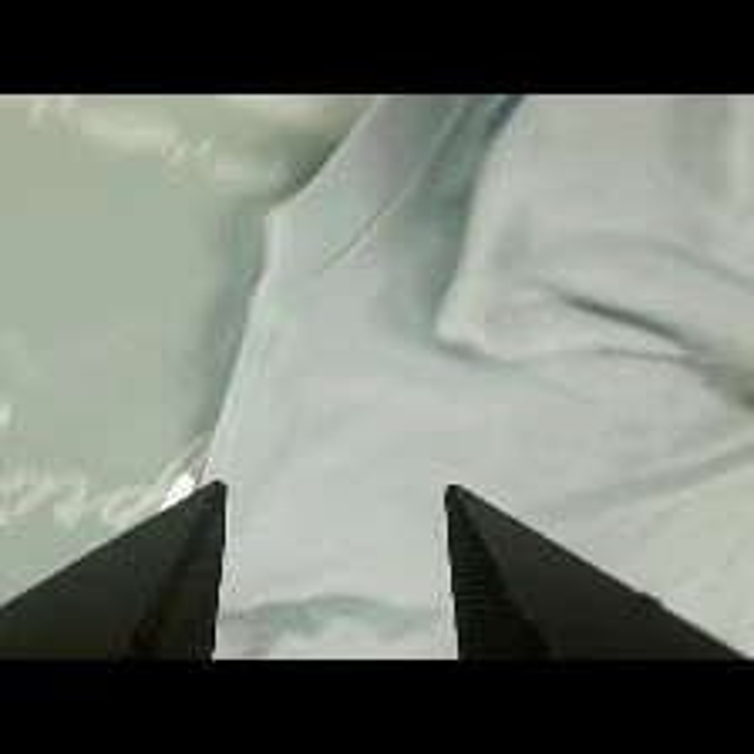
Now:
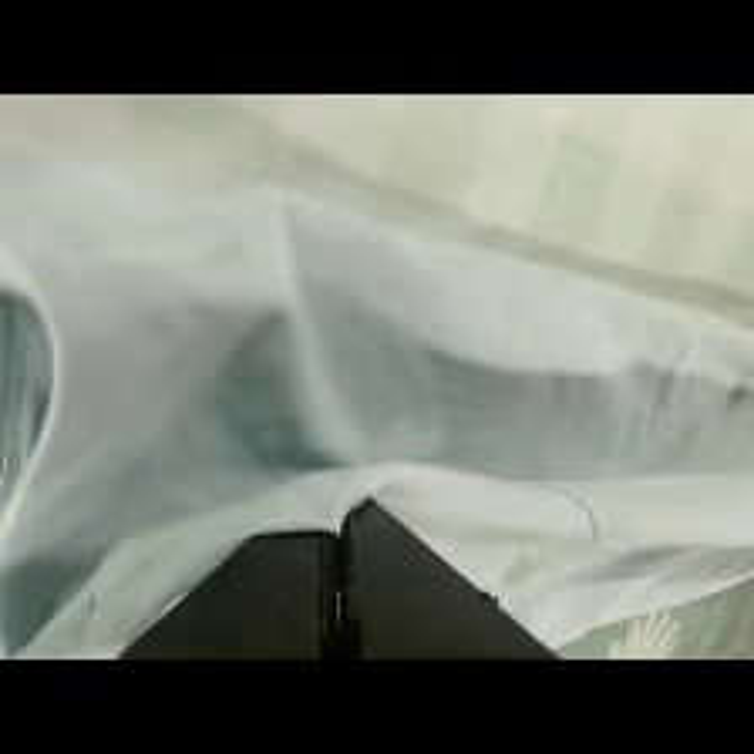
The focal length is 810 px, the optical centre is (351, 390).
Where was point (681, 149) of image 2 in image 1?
out of view
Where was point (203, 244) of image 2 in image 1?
out of view
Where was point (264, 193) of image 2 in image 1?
out of view
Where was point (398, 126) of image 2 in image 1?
out of view
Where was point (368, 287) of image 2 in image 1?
out of view
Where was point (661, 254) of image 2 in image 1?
out of view
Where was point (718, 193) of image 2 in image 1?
out of view
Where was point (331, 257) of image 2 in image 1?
out of view
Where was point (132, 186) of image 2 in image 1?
out of view
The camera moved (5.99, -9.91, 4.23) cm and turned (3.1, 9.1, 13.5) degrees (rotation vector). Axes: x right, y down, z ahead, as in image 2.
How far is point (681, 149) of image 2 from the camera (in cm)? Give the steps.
In image 1: out of view, so can't triangulate
Depth by eye ≈ 33.8 cm
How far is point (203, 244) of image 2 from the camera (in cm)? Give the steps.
In image 1: out of view, so can't triangulate
Depth by eye ≈ 21.6 cm
